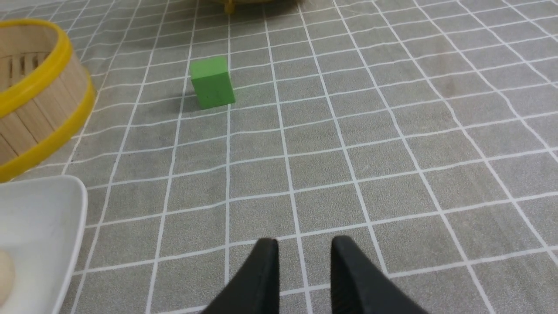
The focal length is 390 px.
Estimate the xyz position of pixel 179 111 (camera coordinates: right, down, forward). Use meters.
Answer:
(-0.110, -0.054, 0.403)

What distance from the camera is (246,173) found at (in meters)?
0.32

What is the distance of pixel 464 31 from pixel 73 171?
429mm

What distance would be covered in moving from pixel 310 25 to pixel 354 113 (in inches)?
7.80

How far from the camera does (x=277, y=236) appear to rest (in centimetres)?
27.2

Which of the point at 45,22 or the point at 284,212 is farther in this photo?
the point at 45,22

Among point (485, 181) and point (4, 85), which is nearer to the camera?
point (485, 181)

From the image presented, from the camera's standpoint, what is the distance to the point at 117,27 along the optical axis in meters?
0.58

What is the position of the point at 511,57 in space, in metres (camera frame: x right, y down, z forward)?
(0.224, -0.107, 0.398)

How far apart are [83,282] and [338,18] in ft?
1.36

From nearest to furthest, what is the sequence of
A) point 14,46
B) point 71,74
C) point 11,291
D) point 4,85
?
point 11,291, point 71,74, point 4,85, point 14,46

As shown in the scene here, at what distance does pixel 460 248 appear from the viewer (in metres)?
0.25

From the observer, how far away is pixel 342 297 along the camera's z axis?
0.10 m

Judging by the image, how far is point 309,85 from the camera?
16.05 inches

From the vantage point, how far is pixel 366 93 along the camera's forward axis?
38.3 cm

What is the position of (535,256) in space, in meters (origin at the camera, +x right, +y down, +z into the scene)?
(0.149, 0.055, 0.238)

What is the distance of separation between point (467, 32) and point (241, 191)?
32.1 centimetres

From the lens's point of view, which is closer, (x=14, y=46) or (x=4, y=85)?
(x=4, y=85)

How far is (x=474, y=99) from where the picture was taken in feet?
1.17

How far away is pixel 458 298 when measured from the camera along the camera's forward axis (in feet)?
0.74

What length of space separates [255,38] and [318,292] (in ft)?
1.18

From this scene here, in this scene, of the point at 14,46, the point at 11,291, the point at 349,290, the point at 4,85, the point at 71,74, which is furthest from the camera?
the point at 14,46

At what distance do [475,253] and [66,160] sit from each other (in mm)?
345
